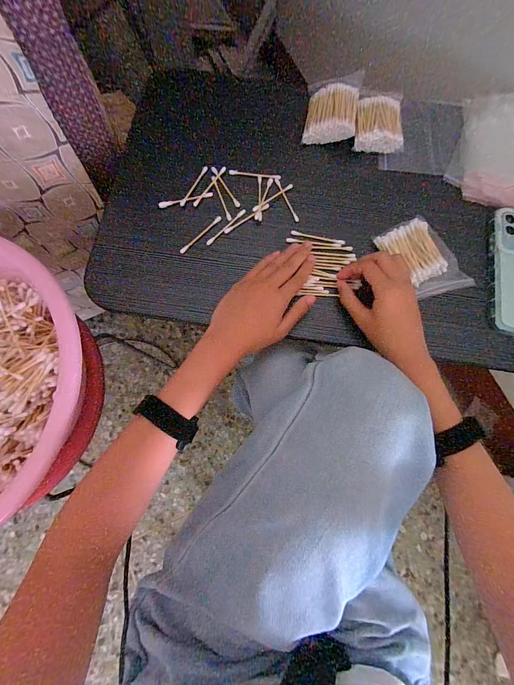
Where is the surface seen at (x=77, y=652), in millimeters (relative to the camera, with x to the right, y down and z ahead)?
(-124, 214, 200)

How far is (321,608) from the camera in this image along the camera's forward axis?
263 mm

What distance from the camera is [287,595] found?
25.8 cm

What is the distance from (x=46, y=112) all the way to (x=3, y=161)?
0.082 m

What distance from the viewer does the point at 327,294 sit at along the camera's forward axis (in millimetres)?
352

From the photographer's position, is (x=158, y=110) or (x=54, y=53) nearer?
(x=54, y=53)

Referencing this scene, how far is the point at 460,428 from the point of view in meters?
0.285

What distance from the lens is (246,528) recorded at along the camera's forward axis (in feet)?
0.903

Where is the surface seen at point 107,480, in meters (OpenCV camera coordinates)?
(-0.134, 0.124, 0.260)

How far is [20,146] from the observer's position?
342 millimetres

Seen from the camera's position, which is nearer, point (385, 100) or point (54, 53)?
point (54, 53)

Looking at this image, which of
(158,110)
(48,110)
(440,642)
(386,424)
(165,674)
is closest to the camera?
(386,424)

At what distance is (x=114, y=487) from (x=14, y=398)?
0.494 feet

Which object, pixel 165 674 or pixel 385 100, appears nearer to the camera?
pixel 165 674

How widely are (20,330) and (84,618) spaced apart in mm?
286

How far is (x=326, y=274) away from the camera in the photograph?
357 mm

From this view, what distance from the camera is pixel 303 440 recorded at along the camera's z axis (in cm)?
27.1

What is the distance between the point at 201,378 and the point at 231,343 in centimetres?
5.0

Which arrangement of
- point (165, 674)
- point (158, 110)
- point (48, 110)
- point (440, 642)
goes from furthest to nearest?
point (440, 642) → point (158, 110) → point (48, 110) → point (165, 674)

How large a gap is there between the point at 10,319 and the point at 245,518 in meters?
0.330

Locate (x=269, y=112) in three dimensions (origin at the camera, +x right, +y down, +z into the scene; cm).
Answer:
(1.8, -32.5, 40.8)

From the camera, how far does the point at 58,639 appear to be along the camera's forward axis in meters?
0.199

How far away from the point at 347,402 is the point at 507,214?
0.339 meters
